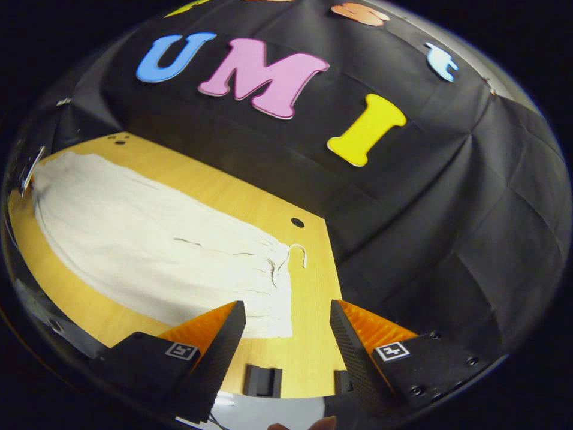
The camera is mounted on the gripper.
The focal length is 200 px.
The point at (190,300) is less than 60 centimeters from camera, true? yes
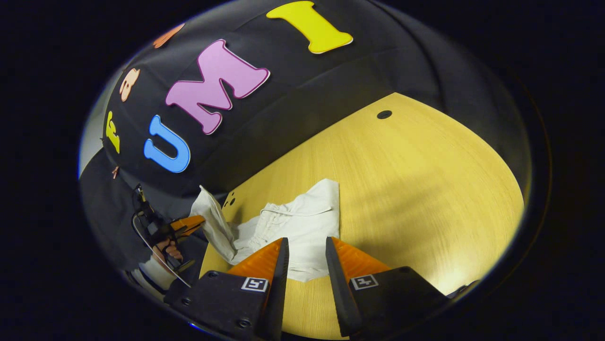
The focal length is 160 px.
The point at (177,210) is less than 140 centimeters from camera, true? yes
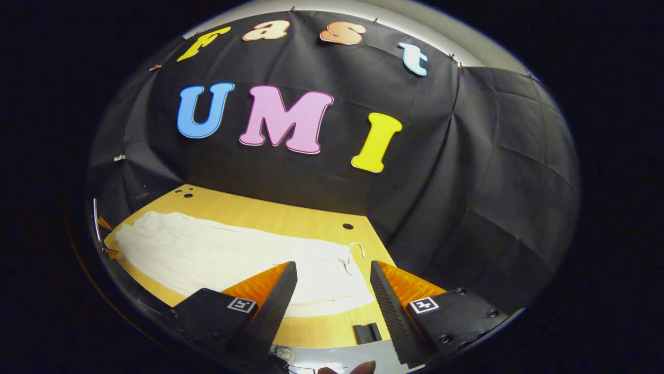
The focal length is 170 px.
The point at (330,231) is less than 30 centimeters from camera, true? no
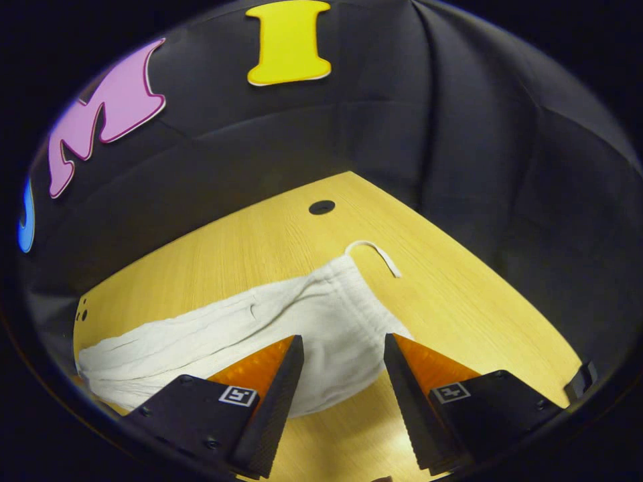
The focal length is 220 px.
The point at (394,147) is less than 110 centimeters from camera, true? yes
